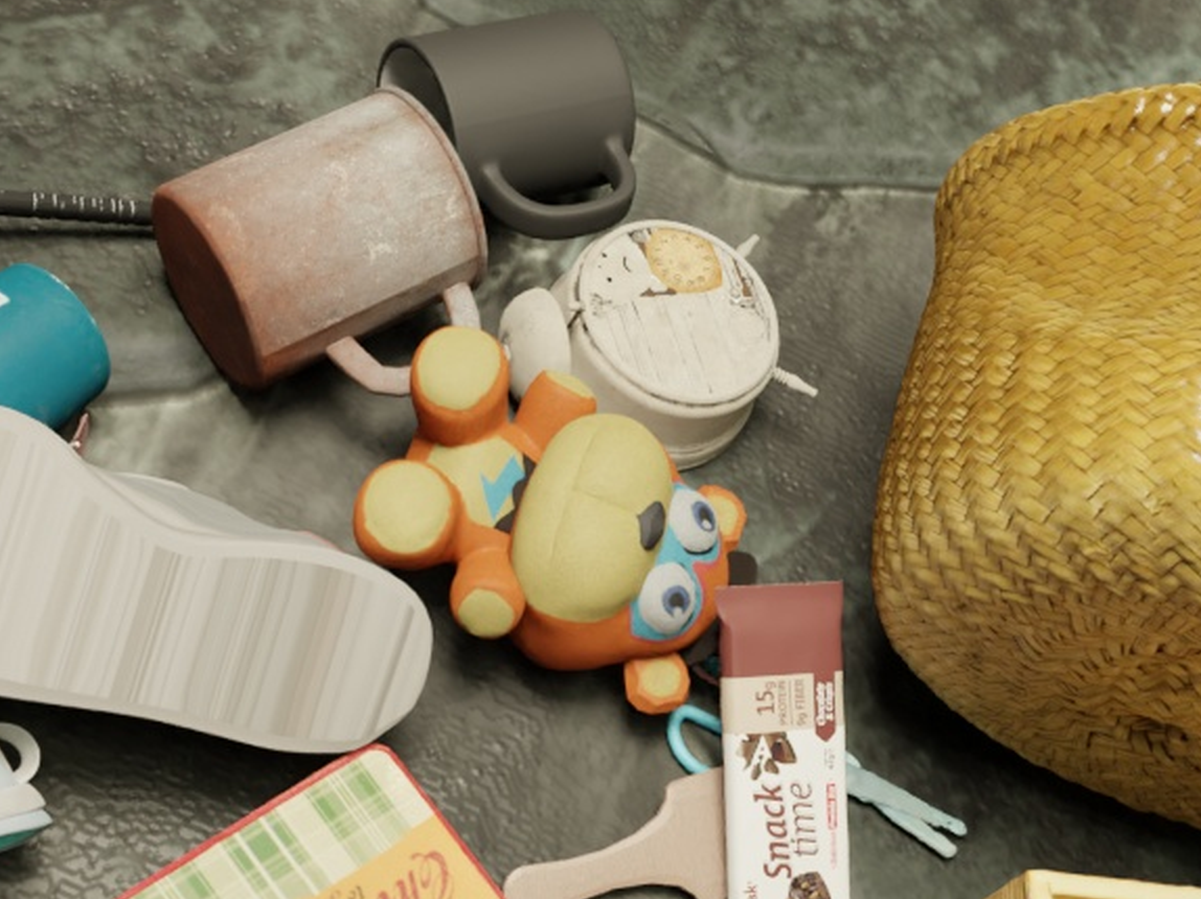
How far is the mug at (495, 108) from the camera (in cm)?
82.3
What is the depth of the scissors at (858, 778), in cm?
77.5
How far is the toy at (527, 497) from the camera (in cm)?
74.4
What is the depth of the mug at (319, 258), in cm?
76.1
